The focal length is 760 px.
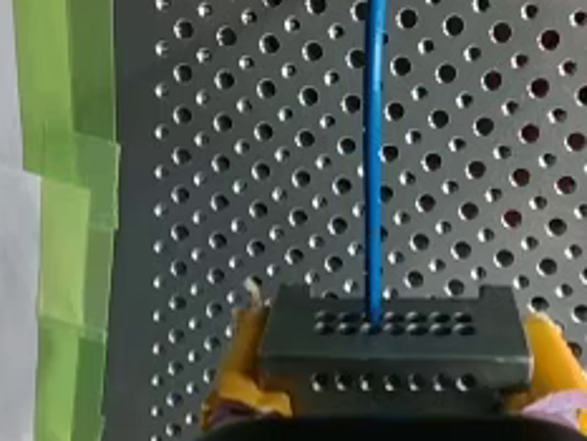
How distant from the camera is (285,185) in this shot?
0.364m

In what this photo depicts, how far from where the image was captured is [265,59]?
34.5 cm

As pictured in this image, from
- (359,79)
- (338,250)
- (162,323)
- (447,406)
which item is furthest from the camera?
(162,323)

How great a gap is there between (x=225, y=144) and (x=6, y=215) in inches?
5.24

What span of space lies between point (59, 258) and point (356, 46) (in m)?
0.197

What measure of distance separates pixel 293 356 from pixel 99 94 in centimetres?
28.7

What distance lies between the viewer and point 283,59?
342 millimetres

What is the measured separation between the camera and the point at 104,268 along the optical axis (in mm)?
411

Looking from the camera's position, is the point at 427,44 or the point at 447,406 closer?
the point at 447,406

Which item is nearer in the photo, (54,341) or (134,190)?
(134,190)

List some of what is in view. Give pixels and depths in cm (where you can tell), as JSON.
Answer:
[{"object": "dark grey connector", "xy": [396, 336], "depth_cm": 11.8}, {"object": "blue cable", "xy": [379, 94]}]

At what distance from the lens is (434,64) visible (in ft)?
1.060

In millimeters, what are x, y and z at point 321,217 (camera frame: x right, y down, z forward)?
(13, -1, 364)

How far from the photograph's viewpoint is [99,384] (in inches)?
17.33

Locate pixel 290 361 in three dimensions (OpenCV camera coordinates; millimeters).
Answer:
(0, 22, 116)

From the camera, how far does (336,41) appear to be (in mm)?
332

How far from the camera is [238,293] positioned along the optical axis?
39.4cm

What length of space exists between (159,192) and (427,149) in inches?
5.33
